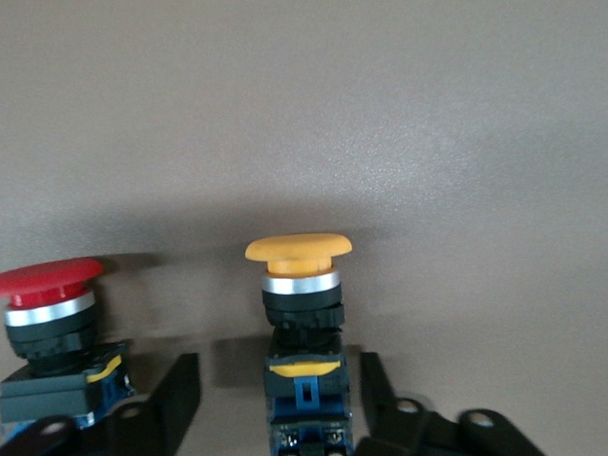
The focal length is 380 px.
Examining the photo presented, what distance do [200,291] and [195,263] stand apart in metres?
0.01

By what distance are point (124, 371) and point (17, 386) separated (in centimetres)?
3.7

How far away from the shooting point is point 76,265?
15.0cm

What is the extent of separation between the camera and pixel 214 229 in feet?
0.54

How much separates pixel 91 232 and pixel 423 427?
0.15 m

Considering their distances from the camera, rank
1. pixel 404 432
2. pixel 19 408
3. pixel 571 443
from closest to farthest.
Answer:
pixel 404 432 < pixel 19 408 < pixel 571 443

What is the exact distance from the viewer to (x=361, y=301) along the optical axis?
166mm

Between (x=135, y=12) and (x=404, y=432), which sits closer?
(x=404, y=432)

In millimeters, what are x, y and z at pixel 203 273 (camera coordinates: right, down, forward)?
(-44, 20, 165)

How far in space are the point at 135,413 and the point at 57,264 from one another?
0.08 metres

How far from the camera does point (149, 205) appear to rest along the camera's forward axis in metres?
0.16

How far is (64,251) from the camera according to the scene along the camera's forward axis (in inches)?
6.48

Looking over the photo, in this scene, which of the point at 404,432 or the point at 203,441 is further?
the point at 203,441

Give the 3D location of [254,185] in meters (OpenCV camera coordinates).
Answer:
(-0.021, -0.018, 0.163)

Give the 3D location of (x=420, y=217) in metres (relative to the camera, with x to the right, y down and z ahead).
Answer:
(0.051, -0.005, 0.163)

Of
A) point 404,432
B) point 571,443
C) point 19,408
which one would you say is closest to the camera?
point 404,432

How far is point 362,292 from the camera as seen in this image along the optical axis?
16.6 cm

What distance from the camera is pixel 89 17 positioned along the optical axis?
0.517ft

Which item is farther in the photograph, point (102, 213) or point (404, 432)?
point (102, 213)

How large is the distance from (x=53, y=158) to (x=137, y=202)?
0.04 metres

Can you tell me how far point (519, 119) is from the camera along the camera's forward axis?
0.16m

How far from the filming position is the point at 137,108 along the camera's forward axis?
160mm
